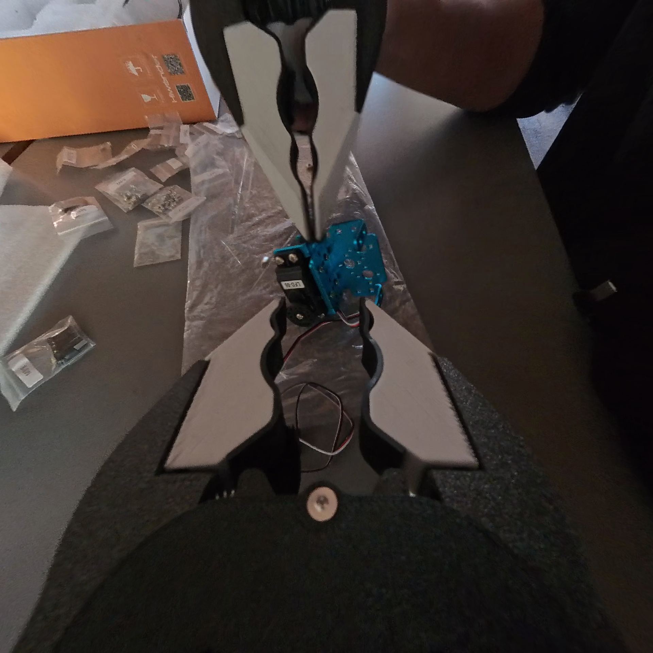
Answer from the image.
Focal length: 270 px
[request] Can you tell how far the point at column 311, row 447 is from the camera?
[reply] It's 16.2 centimeters away.
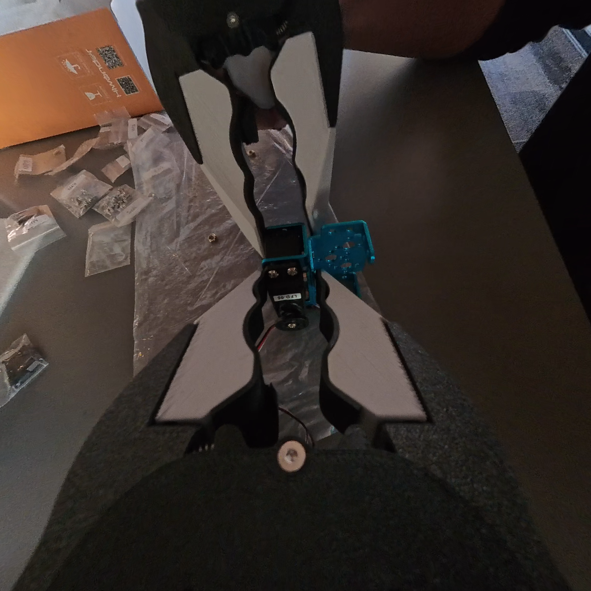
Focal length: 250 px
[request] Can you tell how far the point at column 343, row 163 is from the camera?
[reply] It's 23.3 centimeters away.
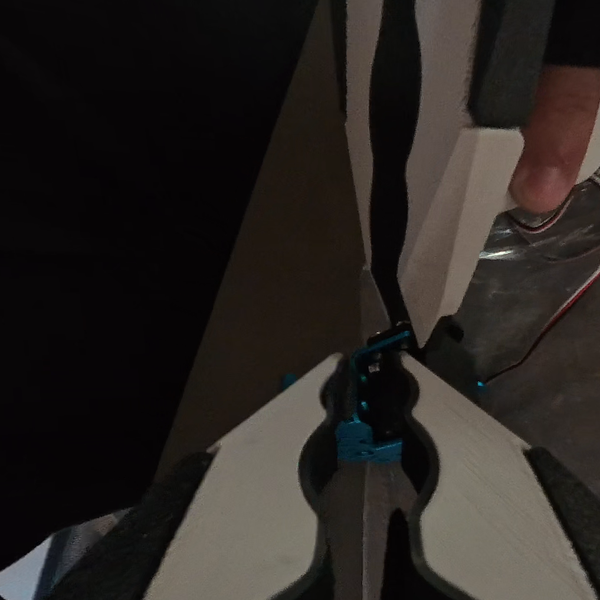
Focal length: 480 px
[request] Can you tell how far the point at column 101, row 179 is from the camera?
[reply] It's 24.1 centimeters away.
